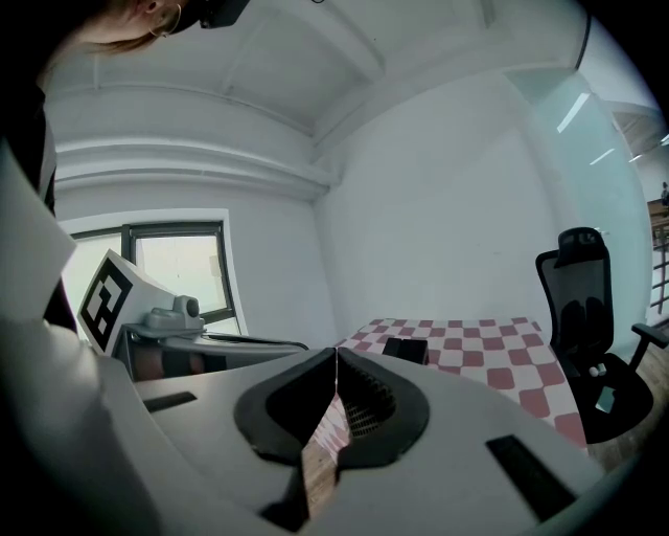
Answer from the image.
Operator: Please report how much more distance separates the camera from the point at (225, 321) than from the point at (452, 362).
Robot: 0.918 m
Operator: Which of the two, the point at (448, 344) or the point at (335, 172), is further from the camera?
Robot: The point at (335, 172)
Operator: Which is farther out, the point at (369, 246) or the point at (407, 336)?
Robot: The point at (369, 246)
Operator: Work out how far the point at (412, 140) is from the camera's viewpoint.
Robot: 1.055 m
